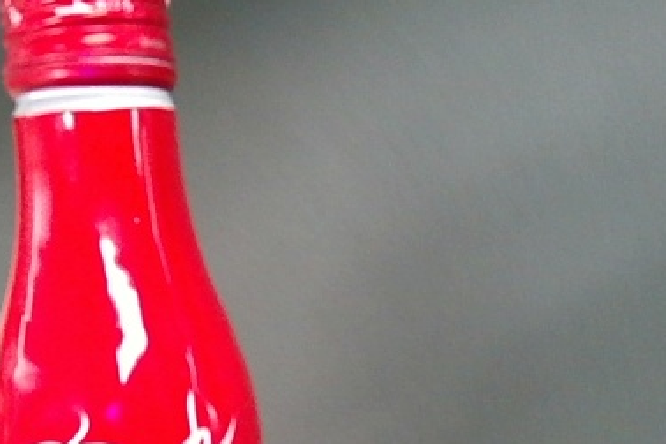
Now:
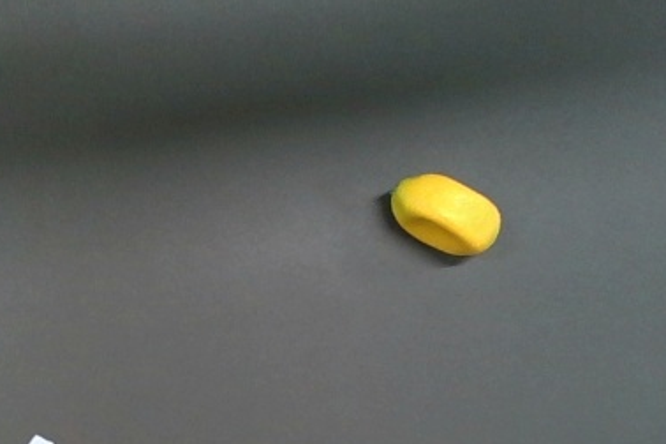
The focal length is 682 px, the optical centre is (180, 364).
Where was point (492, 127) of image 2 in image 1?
out of view
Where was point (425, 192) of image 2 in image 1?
out of view
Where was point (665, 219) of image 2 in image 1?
out of view
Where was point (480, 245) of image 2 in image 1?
out of view
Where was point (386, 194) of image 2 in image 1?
out of view
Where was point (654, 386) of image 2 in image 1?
out of view
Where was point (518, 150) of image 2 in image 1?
out of view
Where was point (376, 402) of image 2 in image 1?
out of view
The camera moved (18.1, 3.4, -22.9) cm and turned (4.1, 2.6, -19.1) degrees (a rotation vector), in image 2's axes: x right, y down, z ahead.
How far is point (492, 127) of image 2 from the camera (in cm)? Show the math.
In image 1: out of view, so can't triangulate
Depth by eye ≈ 55.4 cm
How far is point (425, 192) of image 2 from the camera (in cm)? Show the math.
In image 1: out of view, so can't triangulate
Depth by eye ≈ 51.7 cm
